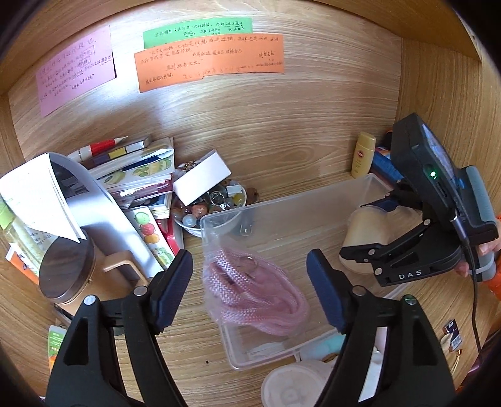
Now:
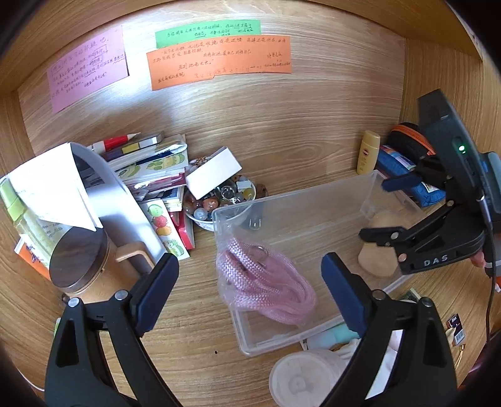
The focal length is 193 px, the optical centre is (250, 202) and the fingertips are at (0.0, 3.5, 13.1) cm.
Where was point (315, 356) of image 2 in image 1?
[307, 369]
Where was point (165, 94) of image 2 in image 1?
[153, 96]
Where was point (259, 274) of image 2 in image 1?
[247, 287]
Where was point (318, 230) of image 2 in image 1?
[310, 235]
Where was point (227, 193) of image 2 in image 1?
[216, 199]
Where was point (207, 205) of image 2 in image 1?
[195, 211]
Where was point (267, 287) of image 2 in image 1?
[257, 299]
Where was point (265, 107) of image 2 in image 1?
[257, 108]
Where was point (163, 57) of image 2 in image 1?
[151, 58]
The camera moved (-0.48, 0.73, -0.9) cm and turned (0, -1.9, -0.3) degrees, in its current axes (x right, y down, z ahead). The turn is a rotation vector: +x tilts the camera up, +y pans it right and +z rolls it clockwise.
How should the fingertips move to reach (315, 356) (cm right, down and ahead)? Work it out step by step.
Match in image 1: (307, 369)
Lens distortion: too large to triangulate
Estimated depth ~ 10.8 cm
Right of the camera ~ 5.0 cm
Down from the camera ~ 12.0 cm
From the fingertips = (right, down, depth) - fingertips = (5.0, 12.0, 10.8) - (0.0, 3.5, 13.1) = (5.0, 8.5, -2.3) cm
Between the fingers? no
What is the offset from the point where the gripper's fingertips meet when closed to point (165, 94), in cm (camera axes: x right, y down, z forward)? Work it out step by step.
Match in image 1: (153, 96)
Lens distortion: too large to triangulate
Estimated depth ~ 21.8 cm
Right of the camera ~ -11.8 cm
Down from the camera ~ -15.0 cm
From the fingertips = (right, down, depth) - fingertips = (-11.8, -15.0, 21.8) - (0.0, 3.5, 13.1) = (-11.8, -18.5, 8.7) cm
Between the fingers? no
